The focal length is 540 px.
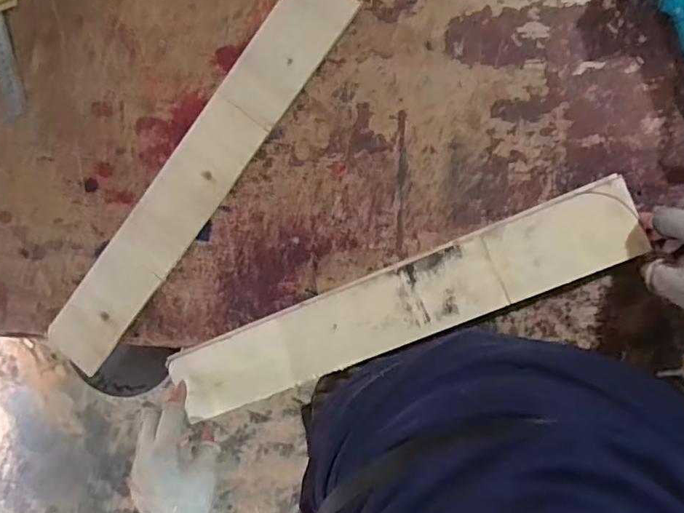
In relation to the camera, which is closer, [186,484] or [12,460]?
[186,484]

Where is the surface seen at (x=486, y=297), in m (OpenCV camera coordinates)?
(0.151, 0.042, 0.557)

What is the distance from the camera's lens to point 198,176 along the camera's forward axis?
24.44 inches

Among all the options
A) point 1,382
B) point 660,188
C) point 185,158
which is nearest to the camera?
point 660,188

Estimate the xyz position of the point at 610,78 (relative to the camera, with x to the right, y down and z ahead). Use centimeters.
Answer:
(27.4, -18.2, 53.5)

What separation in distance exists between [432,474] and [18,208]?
1.961 feet

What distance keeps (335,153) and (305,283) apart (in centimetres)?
15.0

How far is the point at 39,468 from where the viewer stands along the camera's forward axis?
5.061ft

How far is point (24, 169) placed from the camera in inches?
26.24

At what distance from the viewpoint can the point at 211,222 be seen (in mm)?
630

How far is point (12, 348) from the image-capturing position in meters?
1.52

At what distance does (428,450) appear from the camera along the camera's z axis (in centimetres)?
35.6

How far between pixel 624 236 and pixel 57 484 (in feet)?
5.30

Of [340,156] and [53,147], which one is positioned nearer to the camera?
[340,156]

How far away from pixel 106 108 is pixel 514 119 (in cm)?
46.4

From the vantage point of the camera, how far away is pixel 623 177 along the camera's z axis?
0.53 metres

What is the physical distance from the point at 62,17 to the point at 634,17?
62.8cm

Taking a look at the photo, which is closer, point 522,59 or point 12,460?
point 522,59

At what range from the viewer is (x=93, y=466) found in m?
1.53

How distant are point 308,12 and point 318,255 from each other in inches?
10.39

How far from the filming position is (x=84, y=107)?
2.098 feet

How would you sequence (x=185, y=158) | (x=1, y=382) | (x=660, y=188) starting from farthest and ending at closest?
(x=1, y=382)
(x=185, y=158)
(x=660, y=188)

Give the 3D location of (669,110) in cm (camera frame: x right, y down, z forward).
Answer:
(32.9, -14.6, 52.6)
